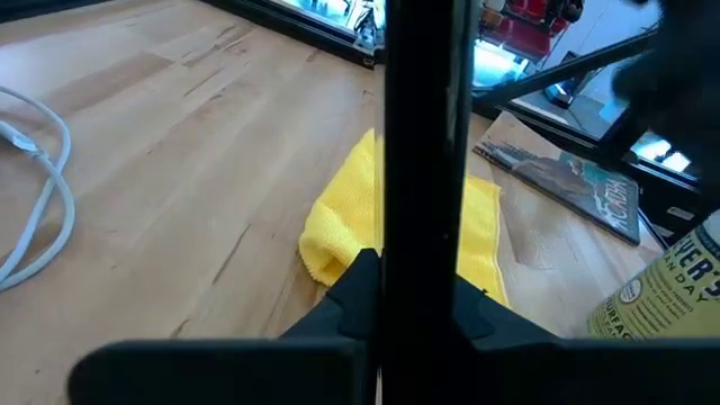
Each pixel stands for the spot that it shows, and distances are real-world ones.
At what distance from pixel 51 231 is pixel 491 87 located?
0.567 meters

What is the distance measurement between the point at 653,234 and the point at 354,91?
42.7cm

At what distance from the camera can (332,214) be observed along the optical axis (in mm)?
266

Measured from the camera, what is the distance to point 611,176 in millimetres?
530

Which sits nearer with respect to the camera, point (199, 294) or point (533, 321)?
point (199, 294)

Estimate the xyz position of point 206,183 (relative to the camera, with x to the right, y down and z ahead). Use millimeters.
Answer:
(-114, -16, 265)

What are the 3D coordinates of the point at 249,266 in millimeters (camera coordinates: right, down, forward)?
(-70, 37, 224)

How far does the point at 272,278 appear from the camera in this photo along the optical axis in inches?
8.81

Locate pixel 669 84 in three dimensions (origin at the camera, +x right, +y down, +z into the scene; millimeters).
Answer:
(153, -60, 179)

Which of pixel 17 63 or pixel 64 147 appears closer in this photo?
pixel 64 147

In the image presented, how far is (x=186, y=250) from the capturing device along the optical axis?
0.714 ft

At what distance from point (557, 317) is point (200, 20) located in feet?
1.774

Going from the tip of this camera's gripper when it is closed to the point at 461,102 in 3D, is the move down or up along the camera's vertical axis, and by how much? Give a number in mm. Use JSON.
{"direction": "up", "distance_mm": 35}

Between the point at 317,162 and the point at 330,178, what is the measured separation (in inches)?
0.89

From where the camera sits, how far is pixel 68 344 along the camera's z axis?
161 millimetres

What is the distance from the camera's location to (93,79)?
0.314 metres

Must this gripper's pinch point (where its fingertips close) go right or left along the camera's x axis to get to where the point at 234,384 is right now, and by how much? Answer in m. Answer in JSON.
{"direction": "left", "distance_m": 0.023}

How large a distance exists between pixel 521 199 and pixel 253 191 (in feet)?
0.973

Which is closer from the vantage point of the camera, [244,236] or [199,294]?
[199,294]

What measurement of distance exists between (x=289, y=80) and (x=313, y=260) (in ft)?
0.937

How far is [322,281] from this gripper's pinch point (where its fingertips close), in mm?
129

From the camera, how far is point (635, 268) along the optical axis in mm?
381

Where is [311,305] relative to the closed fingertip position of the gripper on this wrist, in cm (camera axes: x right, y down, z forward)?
(-4.1, 4.1, 10.9)

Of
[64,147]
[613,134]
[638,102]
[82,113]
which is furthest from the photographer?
[613,134]

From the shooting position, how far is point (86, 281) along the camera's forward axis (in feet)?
0.604

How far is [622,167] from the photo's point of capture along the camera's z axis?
1.945 feet

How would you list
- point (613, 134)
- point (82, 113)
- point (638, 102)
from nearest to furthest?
1. point (638, 102)
2. point (82, 113)
3. point (613, 134)
